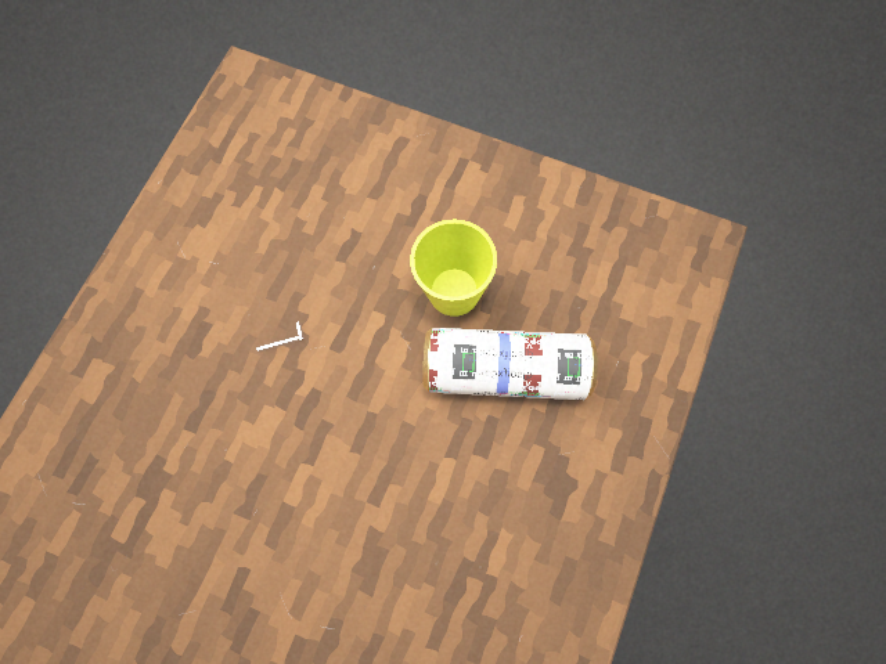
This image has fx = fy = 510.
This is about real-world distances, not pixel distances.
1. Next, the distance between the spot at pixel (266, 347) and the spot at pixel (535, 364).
Approximately 233 millimeters.
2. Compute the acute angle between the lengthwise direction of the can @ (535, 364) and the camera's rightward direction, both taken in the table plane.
Approximately 3 deg.
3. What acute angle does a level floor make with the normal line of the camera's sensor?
Approximately 76 deg.
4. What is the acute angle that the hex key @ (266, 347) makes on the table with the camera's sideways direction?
Approximately 16 deg.
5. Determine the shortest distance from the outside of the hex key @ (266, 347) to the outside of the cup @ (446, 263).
Approximately 115 millimeters.
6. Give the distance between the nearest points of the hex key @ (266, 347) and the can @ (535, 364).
Approximately 110 millimeters.
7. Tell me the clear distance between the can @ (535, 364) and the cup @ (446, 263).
Approximately 15 millimeters.
